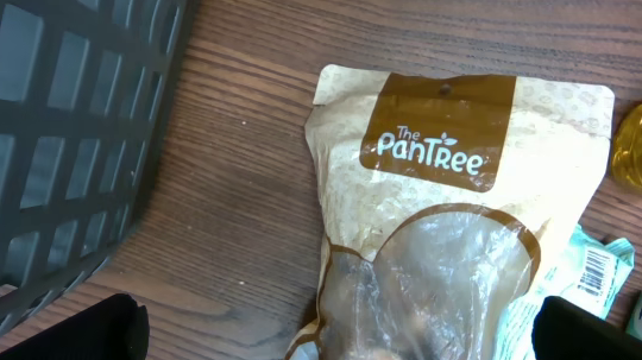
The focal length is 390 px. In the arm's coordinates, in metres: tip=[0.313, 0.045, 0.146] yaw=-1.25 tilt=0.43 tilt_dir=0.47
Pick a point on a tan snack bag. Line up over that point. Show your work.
Tan snack bag: pixel (459, 158)
Spot straight below the gripper: (339, 238)
Error right in the picture: about 0.060 m
Error up in the picture: about 0.043 m
Picture right, in the arm's axes = (cos(yaw), sin(yaw)) = (cos(-1.25), sin(-1.25)) = (0.315, -0.949)
Picture up, in the arm's axes = (-sin(yaw), cos(yaw)) = (0.949, 0.315)
Move = error right * picture right + error up * picture up = 0.060 * (0.315, -0.949) + 0.043 * (0.949, 0.315) = (0.060, -0.043) m
Goal = tip + move = (0.313, 0.045) + (0.060, -0.043) = (0.373, 0.002) m
Length of the move = sqrt(0.060^2 + (-0.043)^2) = 0.074 m
Lined up already (within 0.02 m)? 0.074 >= 0.02, so no
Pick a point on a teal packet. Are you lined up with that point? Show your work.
Teal packet: pixel (585, 276)
Spot straight below the gripper: (339, 238)
Error right in the picture: about 0.138 m
Error up in the picture: about -0.022 m
Picture right, in the arm's axes = (cos(yaw), sin(yaw)) = (cos(-1.25), sin(-1.25)) = (0.315, -0.949)
Picture up, in the arm's axes = (-sin(yaw), cos(yaw)) = (0.949, 0.315)
Move = error right * picture right + error up * picture up = 0.138 * (0.315, -0.949) + (-0.022) * (0.949, 0.315) = (0.023, -0.138) m
Goal = tip + move = (0.313, 0.045) + (0.023, -0.138) = (0.336, -0.093) m
Length of the move = sqrt(0.023^2 + (-0.138)^2) = 0.140 m
Lined up (within 0.02 m)? 0.140 >= 0.02, so no
